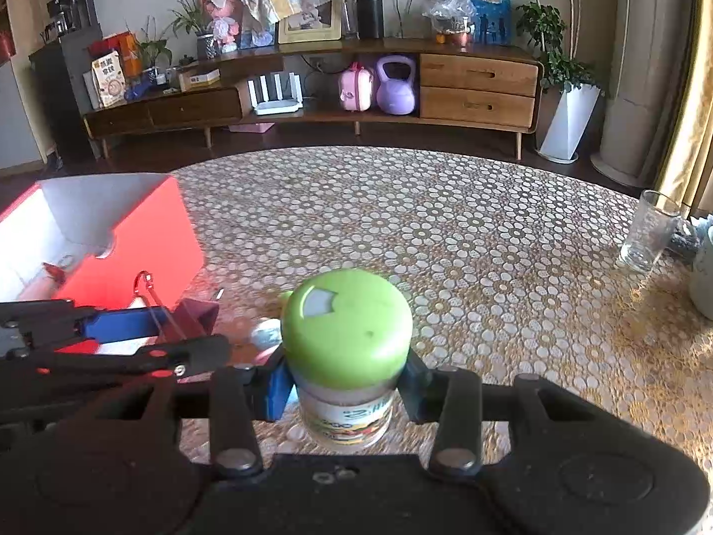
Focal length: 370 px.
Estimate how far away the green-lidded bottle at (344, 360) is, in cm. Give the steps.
Physical size ~ 3.2 cm
Endpoints: (287, 360), (405, 360)
Size in the image = 405 - 287 = 118 px
Distance = focal length * physical size / size in the image = 370 * 3.2 / 118 = 10.0 cm
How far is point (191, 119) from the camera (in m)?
1.584
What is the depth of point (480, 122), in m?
1.362
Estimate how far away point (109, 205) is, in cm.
33.7
